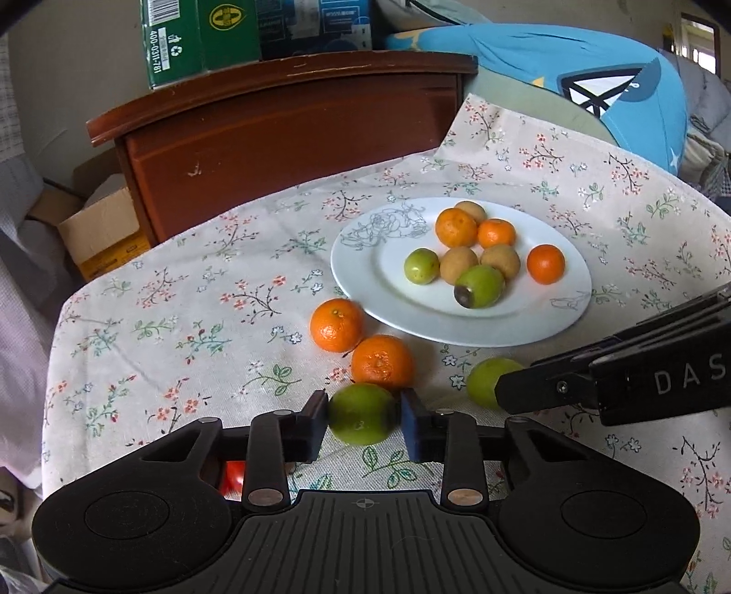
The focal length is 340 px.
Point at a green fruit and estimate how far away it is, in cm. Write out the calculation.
Pixel: (362, 414)
Edge pixels: (363, 383), (363, 446)
Apparent size = 446 - 383 = 63 px
Physical size ≈ 2.8 cm
Depth = focal length * physical size / apparent size = 340 * 2.8 / 63 = 15.1 cm
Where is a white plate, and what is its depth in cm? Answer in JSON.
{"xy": [539, 320], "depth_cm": 19.4}
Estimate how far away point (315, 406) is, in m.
0.130
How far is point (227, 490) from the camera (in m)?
0.134
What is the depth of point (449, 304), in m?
0.221
